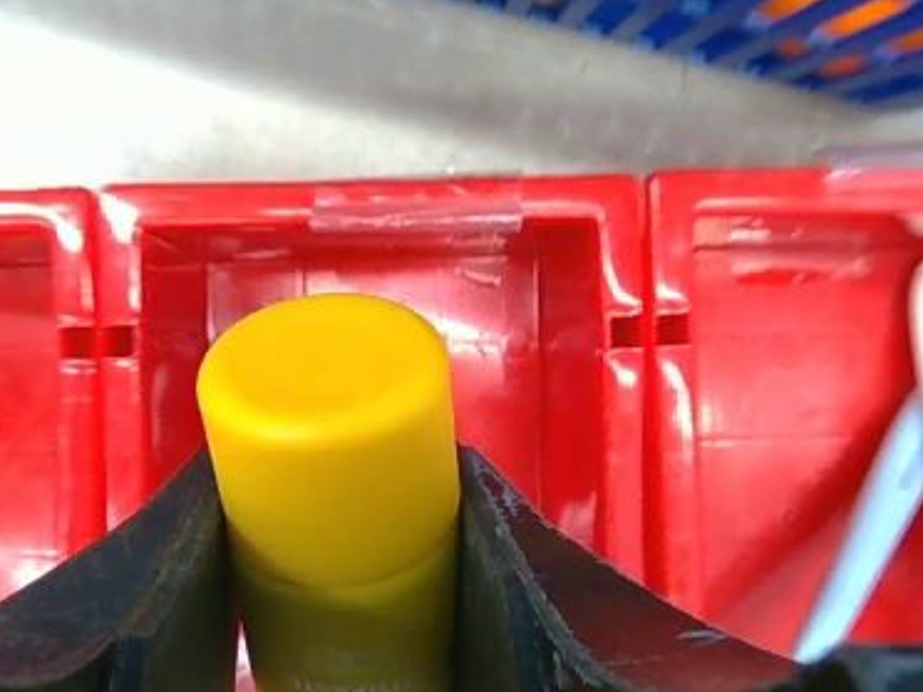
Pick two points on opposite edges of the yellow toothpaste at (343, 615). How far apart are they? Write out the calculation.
Real span ≈ 2.6 cm
Edge pixels: (244, 624), (451, 606)
Apparent span = √((451 − 244)² + (624 − 606)²) = 208 px
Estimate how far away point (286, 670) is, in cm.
12.4
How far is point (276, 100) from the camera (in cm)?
29.3
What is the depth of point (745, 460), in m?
0.286
